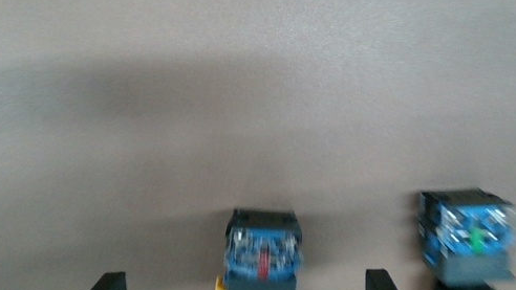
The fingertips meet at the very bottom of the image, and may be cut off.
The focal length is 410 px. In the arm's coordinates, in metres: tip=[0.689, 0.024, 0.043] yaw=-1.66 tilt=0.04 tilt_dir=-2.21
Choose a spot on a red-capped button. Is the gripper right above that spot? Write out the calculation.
Red-capped button: at (260, 281)
Spot straight below the gripper: (247, 257)
Offset right in the picture ~ 0.006 m
Offset up in the picture ~ -0.012 m
Picture right, in the arm's axes = (cos(yaw), sin(yaw)) = (cos(-1.66), sin(-1.66)) = (-0.089, -0.996)
Picture up, in the arm's axes = (-sin(yaw), cos(yaw)) = (0.996, -0.089)
Move = offset right * picture right + offset up * picture up = 0.006 * (-0.089, -0.996) + (-0.012) * (0.996, -0.089) = (-0.012, -0.005) m
New position = tip + move = (0.689, 0.024) + (-0.012, -0.005) = (0.677, 0.019) m
Length of the move = sqrt((-0.012)**2 + (-0.005)**2) = 0.013 m
Lined up (within 0.02 m)? 0.013 < 0.02, so yes
